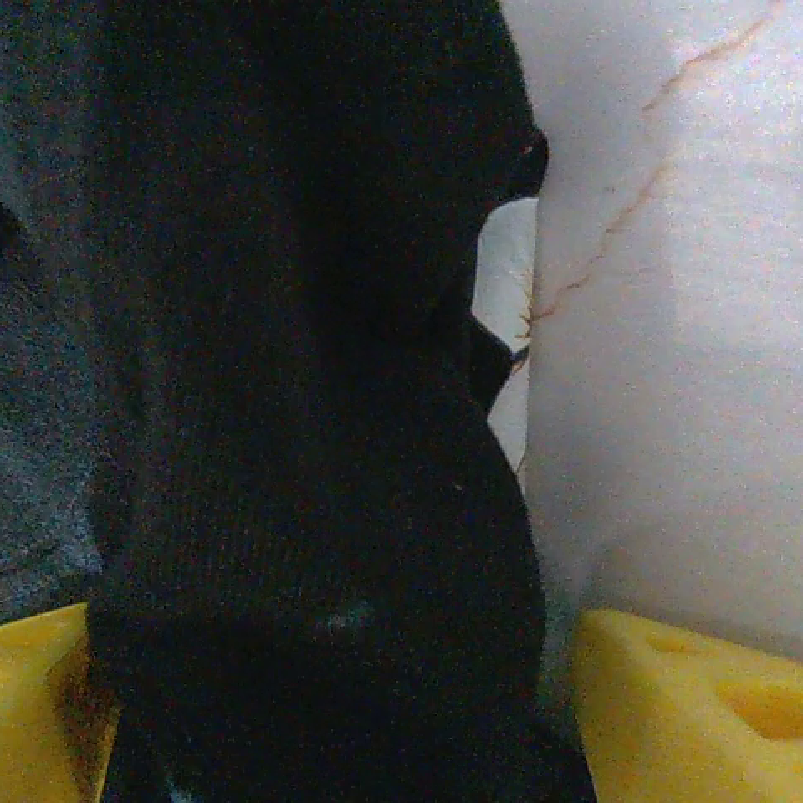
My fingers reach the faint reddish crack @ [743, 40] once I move 4.0 cm to the right, 7.5 cm up and 0.9 cm forward.
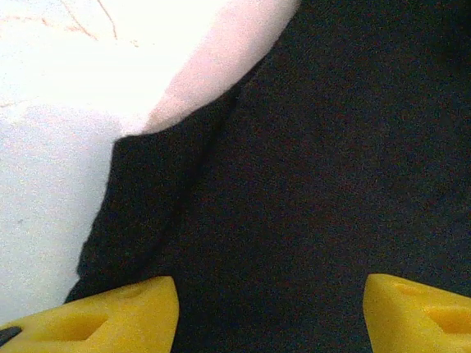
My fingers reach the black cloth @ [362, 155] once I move 4.3 cm to the right, 1.5 cm up and 6.7 cm forward.
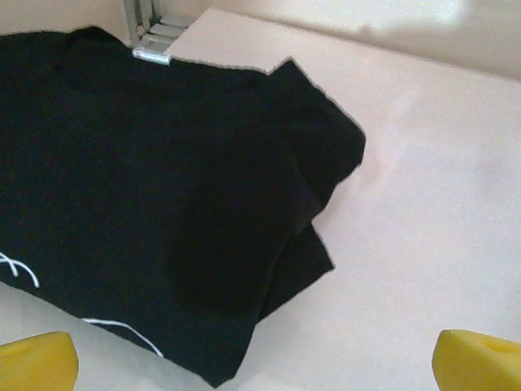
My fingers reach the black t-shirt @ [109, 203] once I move 6.4 cm to the left, 0.8 cm up and 7.7 cm forward.
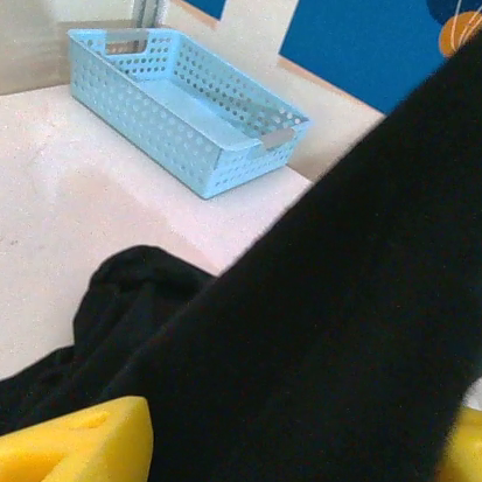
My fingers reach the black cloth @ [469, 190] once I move 2.6 cm to the right, 5.2 cm up and 0.9 cm back.
